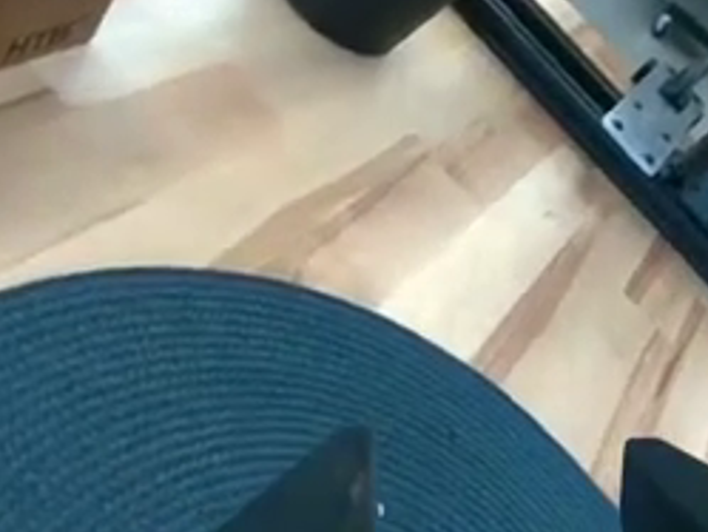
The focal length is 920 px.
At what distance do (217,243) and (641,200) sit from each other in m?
0.336

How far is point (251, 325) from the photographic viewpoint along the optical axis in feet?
1.126

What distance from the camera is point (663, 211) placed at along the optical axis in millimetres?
589

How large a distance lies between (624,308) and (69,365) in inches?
12.79

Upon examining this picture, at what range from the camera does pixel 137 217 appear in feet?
1.128

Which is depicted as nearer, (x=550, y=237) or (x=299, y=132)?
(x=299, y=132)

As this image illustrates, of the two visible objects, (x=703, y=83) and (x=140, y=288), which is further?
(x=703, y=83)

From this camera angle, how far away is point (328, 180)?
0.424 metres

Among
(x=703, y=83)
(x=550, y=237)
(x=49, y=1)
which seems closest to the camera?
(x=49, y=1)

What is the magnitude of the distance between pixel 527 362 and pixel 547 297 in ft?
0.180

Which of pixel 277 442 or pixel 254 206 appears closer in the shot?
pixel 277 442

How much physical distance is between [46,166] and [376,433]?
0.152m

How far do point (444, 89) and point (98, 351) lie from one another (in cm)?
30.3

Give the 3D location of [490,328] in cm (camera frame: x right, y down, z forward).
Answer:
(6.4, 2.9, 42.7)

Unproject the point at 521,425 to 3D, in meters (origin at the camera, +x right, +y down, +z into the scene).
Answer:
(0.074, 0.070, 0.395)

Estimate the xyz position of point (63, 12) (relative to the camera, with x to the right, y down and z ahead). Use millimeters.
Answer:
(-105, -92, 352)

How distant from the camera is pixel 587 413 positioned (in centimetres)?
43.0

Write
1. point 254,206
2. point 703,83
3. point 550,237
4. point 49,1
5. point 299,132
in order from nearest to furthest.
point 49,1 → point 254,206 → point 299,132 → point 550,237 → point 703,83

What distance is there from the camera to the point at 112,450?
0.281 metres

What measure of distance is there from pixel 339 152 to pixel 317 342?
0.393 feet

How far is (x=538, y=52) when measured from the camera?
60.5 centimetres

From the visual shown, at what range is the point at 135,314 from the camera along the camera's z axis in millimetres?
316

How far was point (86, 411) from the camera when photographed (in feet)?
0.933
